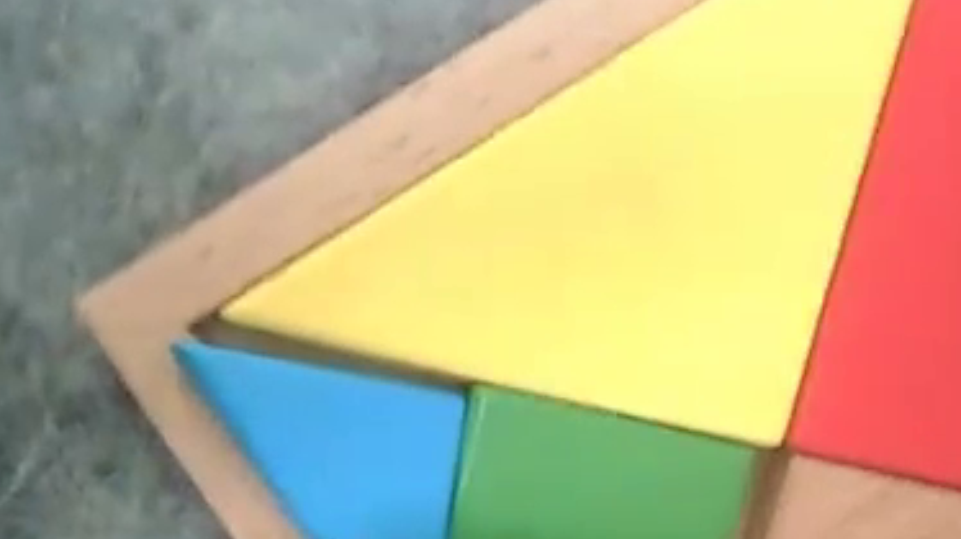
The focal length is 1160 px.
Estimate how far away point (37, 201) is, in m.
0.139
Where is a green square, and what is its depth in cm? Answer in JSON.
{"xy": [597, 522], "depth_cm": 14.2}
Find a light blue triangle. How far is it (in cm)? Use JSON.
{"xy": [355, 450], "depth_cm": 13.7}
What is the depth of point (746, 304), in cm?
13.7
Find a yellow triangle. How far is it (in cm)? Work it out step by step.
Pixel: (625, 252)
Edge pixels: (582, 81), (791, 410)
Size in pixels = √((791 − 582)² + (410 − 81)²) = 390 px
Actual size ≈ 4.6 cm
Depth = focal length × actual size / size in pixels = 1160 × 4.6 / 390 = 13.7 cm
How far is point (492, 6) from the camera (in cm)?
13.8
